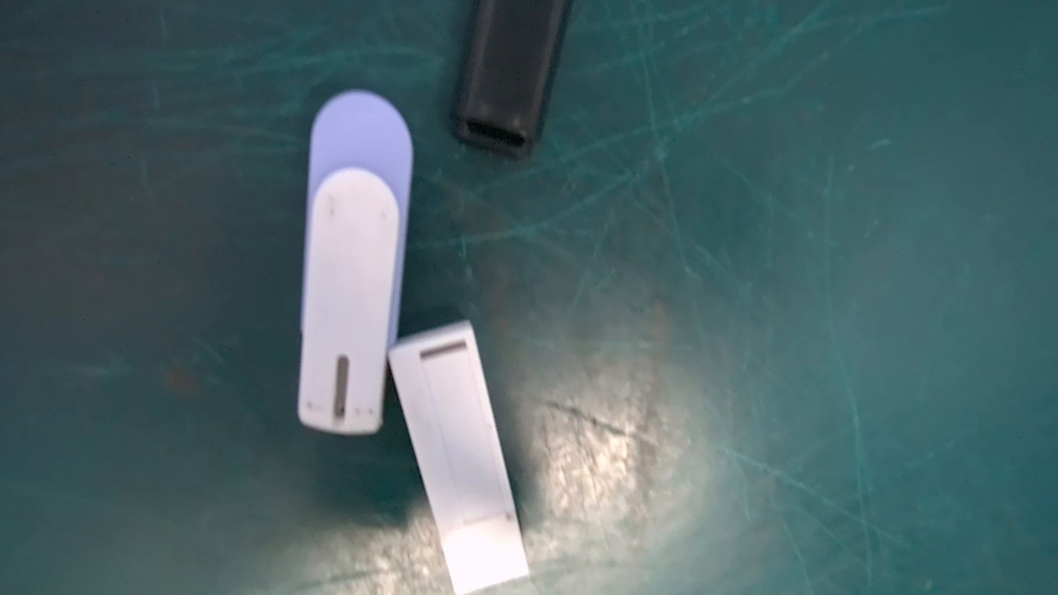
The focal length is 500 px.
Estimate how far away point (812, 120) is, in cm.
10.6
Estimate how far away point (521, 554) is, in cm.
11.6
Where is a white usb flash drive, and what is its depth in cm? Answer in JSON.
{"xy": [358, 194], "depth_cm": 9.2}
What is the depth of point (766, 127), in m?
0.105
